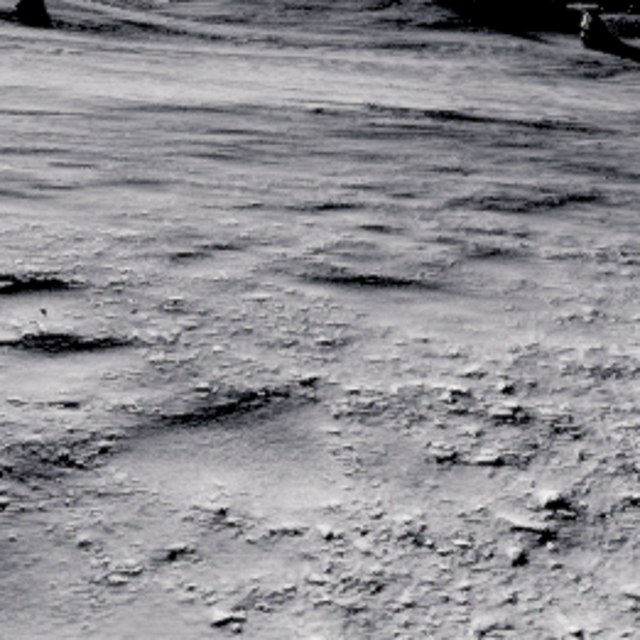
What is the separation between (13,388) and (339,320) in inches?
79.9

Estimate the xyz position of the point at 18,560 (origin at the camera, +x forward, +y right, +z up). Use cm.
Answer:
(245, -91, -73)

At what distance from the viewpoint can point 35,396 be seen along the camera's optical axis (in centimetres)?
357

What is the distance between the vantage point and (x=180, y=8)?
76.3 m

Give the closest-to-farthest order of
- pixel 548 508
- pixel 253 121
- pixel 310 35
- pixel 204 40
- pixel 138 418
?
pixel 548 508
pixel 138 418
pixel 253 121
pixel 204 40
pixel 310 35

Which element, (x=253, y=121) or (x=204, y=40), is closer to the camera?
(x=253, y=121)

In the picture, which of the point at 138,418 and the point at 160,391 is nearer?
the point at 138,418

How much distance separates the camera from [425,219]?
27.2ft

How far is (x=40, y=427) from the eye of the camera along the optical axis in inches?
130

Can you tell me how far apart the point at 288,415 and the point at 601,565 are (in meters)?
1.52

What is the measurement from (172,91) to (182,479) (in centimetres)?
1729

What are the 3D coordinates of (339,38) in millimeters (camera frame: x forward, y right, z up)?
(61682, 1725, 22209)

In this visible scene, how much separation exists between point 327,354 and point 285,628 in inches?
88.2

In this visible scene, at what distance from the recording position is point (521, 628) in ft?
7.57

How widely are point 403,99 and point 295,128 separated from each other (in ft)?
27.2

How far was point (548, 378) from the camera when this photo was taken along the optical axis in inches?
168

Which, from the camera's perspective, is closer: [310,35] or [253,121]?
[253,121]

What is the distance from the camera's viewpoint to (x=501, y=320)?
17.2 feet

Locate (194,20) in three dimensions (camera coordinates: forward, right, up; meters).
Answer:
(66.20, -10.21, 25.00)

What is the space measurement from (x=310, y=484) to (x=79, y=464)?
34.4 inches

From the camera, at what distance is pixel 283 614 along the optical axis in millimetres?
2301

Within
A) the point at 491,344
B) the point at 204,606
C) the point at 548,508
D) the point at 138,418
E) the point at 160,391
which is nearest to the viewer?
the point at 204,606

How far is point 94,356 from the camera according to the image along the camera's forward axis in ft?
13.4
